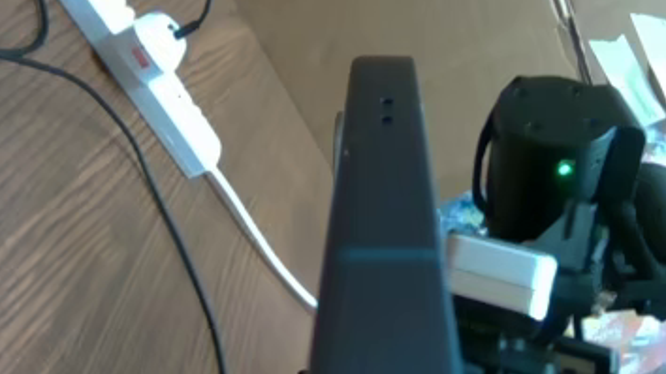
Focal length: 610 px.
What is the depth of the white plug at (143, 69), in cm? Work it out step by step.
True size: about 6.8 cm
Edge pixels: (121, 86), (185, 40)
Apparent size = sqrt((185 - 121)^2 + (86 - 40)^2) = 79 px
Depth = focal length * true size / apparent size = 610 * 6.8 / 79 = 52.5 cm
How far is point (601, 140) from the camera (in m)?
0.28
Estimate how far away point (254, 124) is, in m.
0.79
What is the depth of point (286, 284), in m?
0.70
